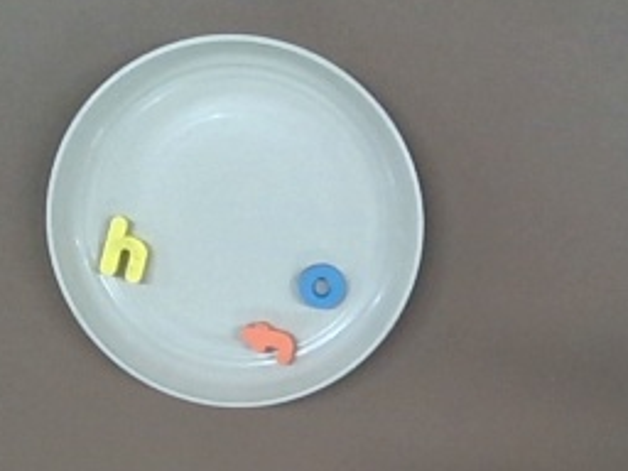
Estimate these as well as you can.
In the real world, how wide is the plate? In mm, please.
about 199 mm
